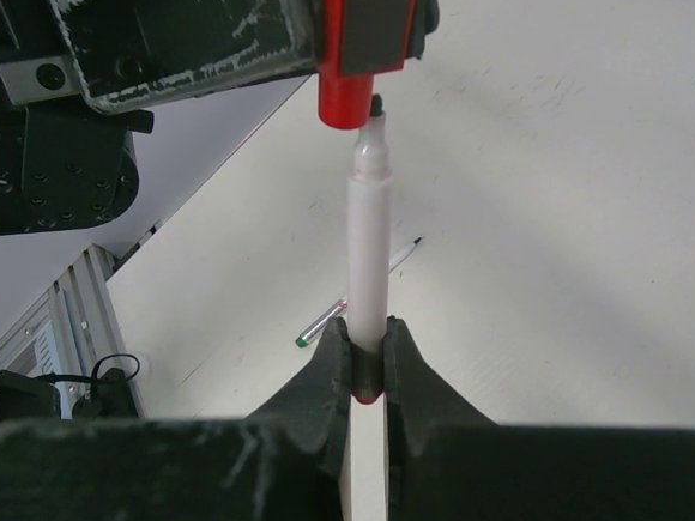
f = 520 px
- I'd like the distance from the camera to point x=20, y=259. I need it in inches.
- 25.6 in.
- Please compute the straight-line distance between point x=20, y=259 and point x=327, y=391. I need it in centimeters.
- 68.3 cm.
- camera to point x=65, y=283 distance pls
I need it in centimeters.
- 67.3 cm.
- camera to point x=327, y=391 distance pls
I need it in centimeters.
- 9.1 cm.
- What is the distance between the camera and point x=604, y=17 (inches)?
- 16.9 in.
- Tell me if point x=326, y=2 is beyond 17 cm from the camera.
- No.
